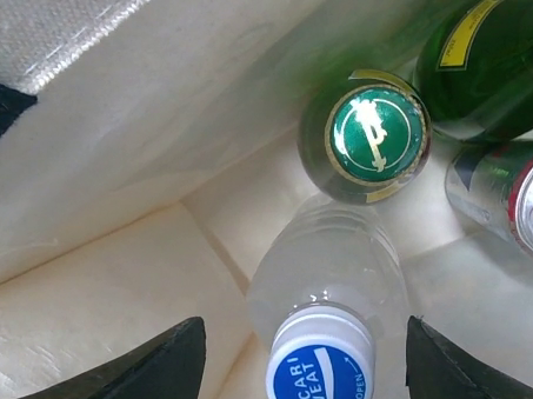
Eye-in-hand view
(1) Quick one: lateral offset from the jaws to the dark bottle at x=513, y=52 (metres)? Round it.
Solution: 0.07 m right
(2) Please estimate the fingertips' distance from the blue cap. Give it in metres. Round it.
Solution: Approx. 0.03 m
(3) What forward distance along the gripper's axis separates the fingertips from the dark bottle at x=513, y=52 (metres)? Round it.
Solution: Approx. 0.08 m
